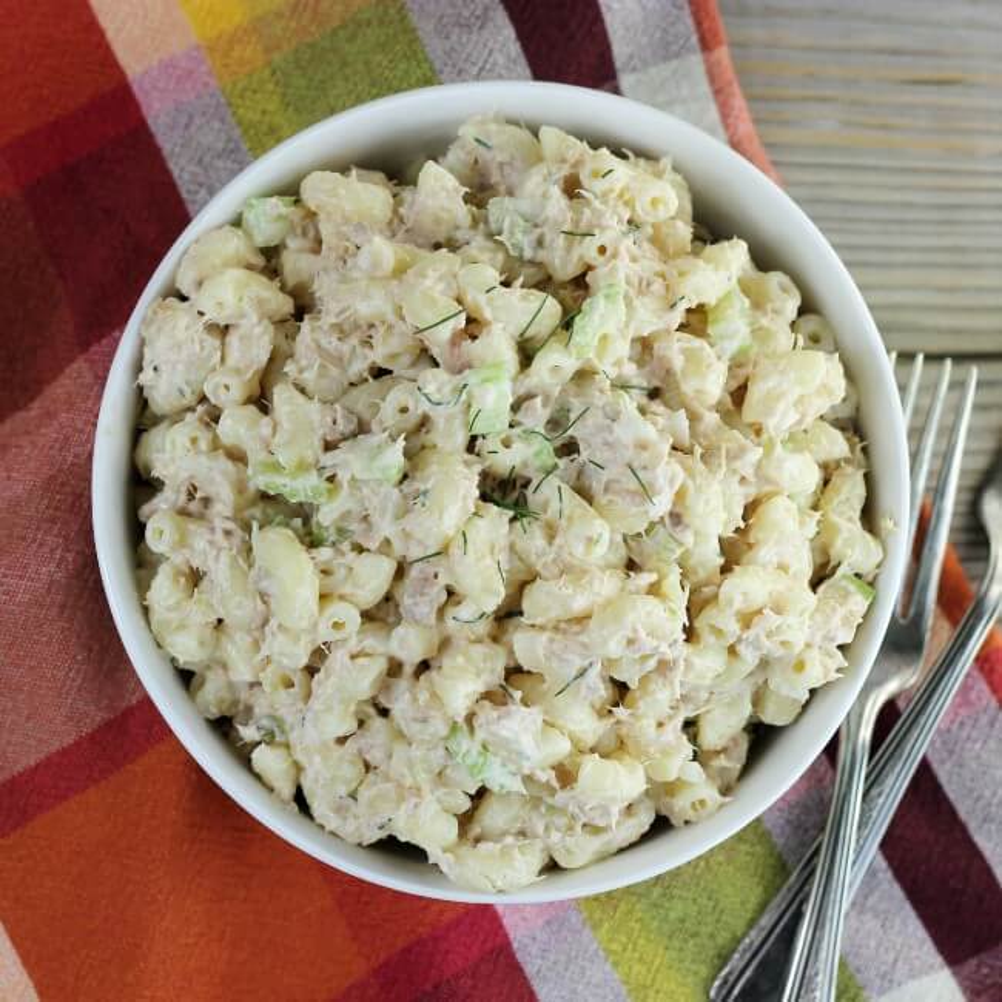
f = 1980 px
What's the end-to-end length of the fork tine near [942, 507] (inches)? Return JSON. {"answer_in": 2.3}
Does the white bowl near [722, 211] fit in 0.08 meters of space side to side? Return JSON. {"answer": false}
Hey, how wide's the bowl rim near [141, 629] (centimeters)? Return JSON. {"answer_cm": 15.8}
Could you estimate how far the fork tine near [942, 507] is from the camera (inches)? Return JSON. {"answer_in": 17.1}
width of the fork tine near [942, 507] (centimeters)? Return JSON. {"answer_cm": 0.4}
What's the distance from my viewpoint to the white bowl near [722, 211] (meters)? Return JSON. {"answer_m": 0.399}
